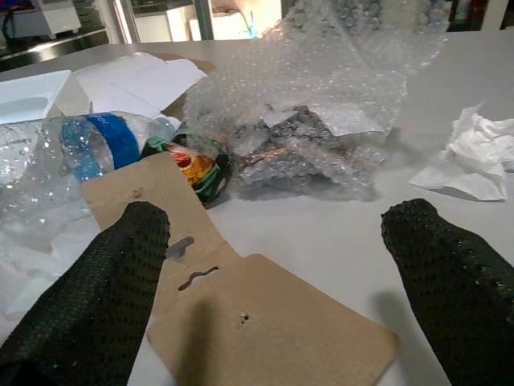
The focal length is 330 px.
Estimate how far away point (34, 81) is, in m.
0.287
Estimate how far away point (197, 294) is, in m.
0.142
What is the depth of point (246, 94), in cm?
20.3
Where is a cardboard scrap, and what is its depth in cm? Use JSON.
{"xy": [246, 323], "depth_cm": 12.7}
